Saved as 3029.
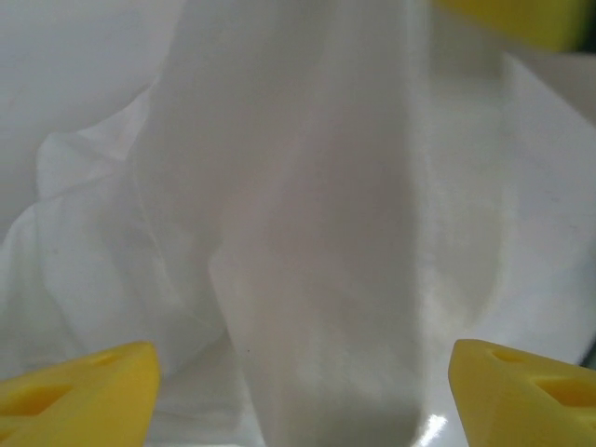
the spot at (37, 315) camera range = 238 millimeters
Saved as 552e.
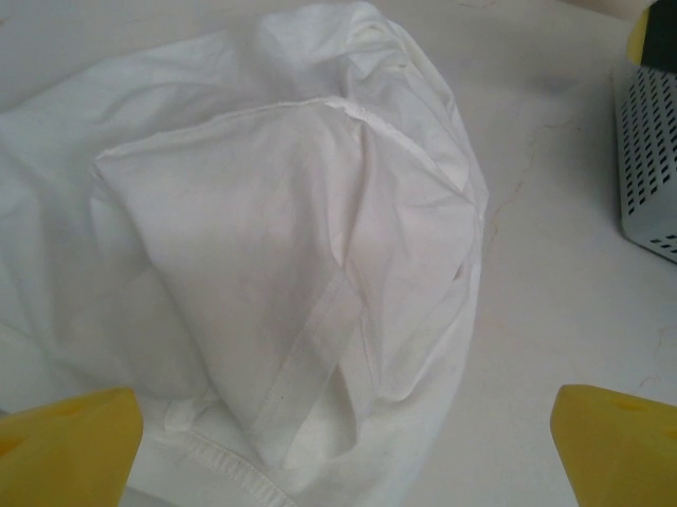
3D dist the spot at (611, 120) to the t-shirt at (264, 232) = 441 millimeters
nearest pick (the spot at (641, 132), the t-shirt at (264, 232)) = the t-shirt at (264, 232)
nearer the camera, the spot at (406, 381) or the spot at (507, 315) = the spot at (406, 381)
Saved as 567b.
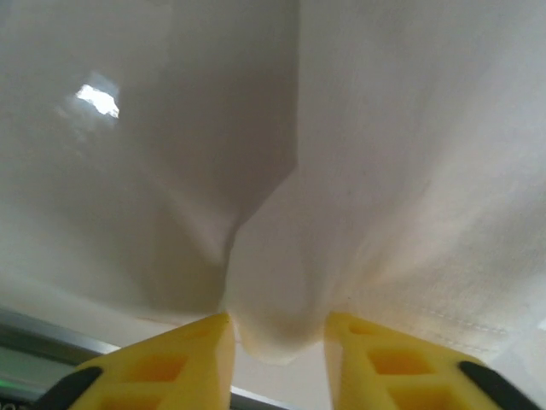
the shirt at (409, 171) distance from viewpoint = 77 millimeters
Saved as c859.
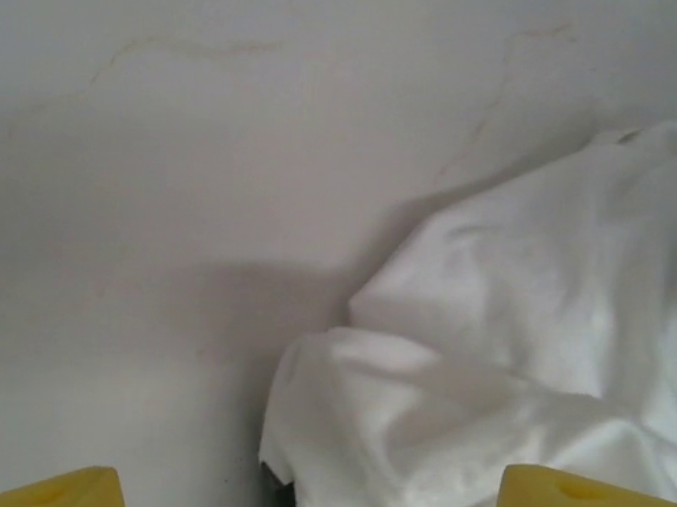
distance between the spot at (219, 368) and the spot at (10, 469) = 75 millimeters
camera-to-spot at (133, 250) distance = 201 millimeters
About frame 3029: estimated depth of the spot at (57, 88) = 326 millimeters
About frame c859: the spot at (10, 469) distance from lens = 162 millimeters
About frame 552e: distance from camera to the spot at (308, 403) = 185 millimeters
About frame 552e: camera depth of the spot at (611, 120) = 448 millimeters
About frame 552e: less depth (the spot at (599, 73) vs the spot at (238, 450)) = the spot at (238, 450)
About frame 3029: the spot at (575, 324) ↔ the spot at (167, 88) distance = 443 millimeters
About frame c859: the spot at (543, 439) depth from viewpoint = 155 millimeters
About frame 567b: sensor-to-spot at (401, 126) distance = 71 millimeters
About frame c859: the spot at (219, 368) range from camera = 204 millimeters
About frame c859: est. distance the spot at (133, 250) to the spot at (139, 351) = 38 millimeters
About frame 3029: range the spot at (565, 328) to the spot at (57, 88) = 509 millimeters
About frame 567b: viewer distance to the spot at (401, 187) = 79 millimeters
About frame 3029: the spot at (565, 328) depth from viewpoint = 331 millimeters
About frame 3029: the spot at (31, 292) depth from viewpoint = 243 millimeters
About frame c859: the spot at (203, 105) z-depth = 232 millimeters
